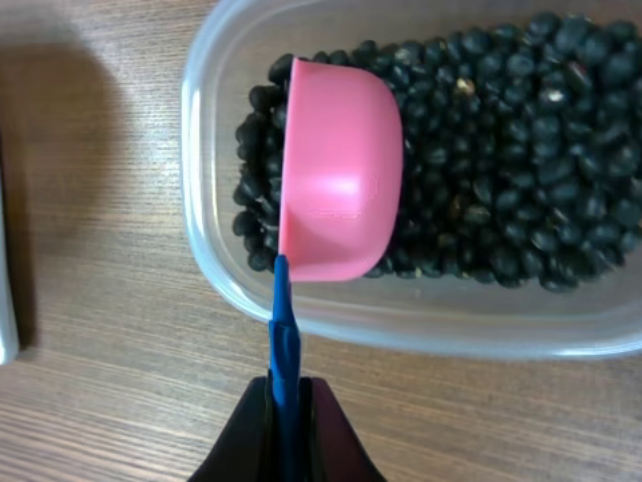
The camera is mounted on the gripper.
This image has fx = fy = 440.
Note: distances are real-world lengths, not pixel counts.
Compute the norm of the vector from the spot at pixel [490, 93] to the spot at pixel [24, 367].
roughly 319 mm
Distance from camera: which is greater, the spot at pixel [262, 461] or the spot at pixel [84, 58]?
the spot at pixel [84, 58]
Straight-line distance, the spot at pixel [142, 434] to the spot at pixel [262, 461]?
roughly 239 mm
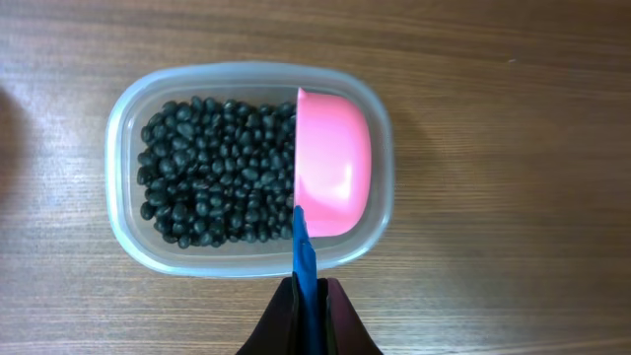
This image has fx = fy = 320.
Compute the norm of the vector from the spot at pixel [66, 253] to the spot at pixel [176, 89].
roughly 159 mm
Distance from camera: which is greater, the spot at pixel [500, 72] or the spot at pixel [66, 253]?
the spot at pixel [500, 72]
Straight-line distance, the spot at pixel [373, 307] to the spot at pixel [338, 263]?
roughly 103 mm
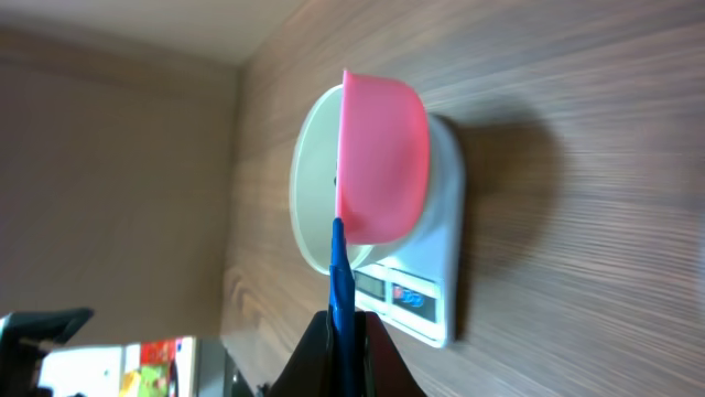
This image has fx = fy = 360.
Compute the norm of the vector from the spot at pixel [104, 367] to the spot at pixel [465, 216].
roughly 2275 mm
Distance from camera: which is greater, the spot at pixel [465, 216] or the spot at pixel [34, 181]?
the spot at pixel [34, 181]
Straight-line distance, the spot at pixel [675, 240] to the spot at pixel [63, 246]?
roughly 1085 mm
